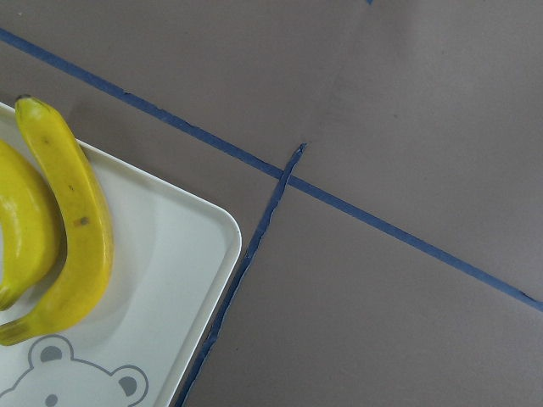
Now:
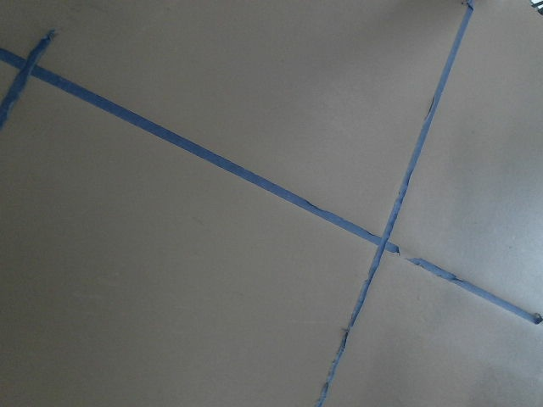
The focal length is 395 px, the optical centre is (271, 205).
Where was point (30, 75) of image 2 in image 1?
[286, 185]
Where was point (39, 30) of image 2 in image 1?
[294, 144]
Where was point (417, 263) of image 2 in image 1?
out of view
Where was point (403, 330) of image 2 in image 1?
out of view
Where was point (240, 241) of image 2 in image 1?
[461, 334]
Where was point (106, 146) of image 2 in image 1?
[345, 244]
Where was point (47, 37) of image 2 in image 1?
[299, 150]
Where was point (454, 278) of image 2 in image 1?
out of view
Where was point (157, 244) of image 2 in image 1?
[387, 337]
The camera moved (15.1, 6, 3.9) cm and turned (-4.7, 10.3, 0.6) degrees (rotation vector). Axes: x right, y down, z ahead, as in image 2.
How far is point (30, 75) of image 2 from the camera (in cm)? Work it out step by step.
In image 1: (286, 185)
Lens distortion: small
Corrected for the turn = (286, 185) rotated by (4.7, -10.3, -0.6) degrees = (214, 152)
Parallax in x = 214 - 30 = 184 px
Pixels from centre = 214 - 271 = -57 px
Depth = (focal length * move right - pixels from centre * move ahead) / parallax = (395 * 15.1 - (-57) * 3.9) / 184 = (5964.5 - (-222.3)) / 184 = 6186.8 / 184 = 33.6 cm
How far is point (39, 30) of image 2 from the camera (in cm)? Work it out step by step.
In image 1: (294, 144)
Lens distortion: small
Corrected for the turn = (294, 144) rotated by (4.7, -10.3, -0.6) degrees = (222, 110)
Parallax in x = 222 - 39 = 183 px
Pixels from centre = 222 - 271 = -49 px
Depth = (focal length * move right - pixels from centre * move ahead) / parallax = (395 * 15.1 - (-49) * 3.9) / 183 = (5964.5 - (-191.1)) / 183 = 6155.6 / 183 = 33.6 cm
